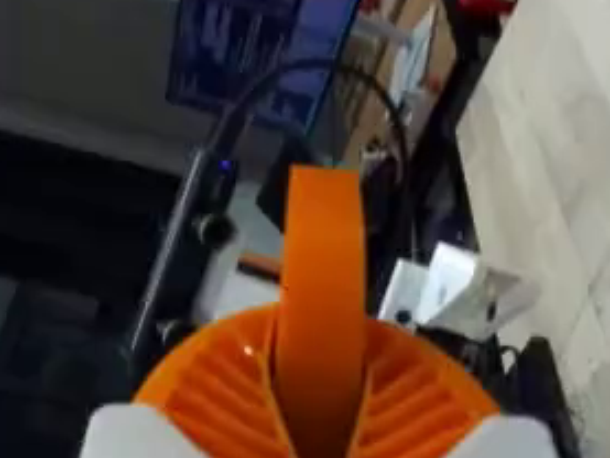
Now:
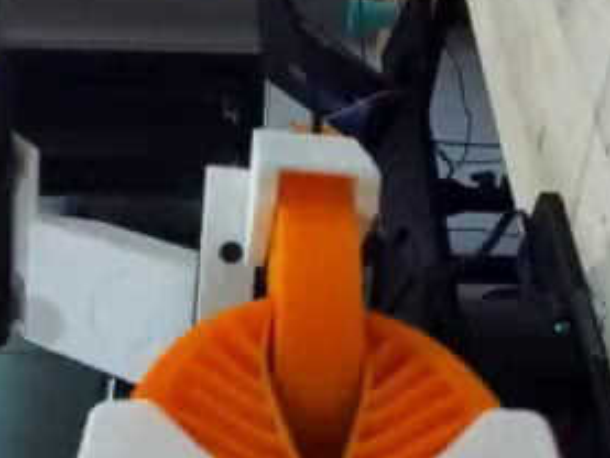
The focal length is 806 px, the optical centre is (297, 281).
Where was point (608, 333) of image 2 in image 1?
[583, 441]
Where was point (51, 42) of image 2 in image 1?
[6, 123]
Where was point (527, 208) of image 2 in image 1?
[518, 345]
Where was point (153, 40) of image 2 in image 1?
[105, 144]
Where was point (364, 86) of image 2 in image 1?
hidden
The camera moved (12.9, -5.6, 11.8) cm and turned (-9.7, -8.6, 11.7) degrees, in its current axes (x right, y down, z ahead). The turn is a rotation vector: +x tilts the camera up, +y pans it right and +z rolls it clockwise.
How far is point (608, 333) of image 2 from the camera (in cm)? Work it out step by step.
Match in image 1: (583, 441)
Lens distortion: small
With the camera's turn undone = (583, 441) rotated by (9.7, 8.6, -11.7) degrees = (737, 232)
Parallax in x = 737 - 608 = 129 px
Pixels from centre = 737 - 297 = 440 px
Depth = (focal length * move right - pixels from centre * move ahead) / parallax = (806 * 12.9 - 440 * 11.8) / 129 = (10397.4 - 5192) / 129 = 5205.4 / 129 = 40.4 cm
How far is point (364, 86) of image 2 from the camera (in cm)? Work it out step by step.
Match in image 1: hidden, so can't triangulate
Depth by eye: about 103.4 cm
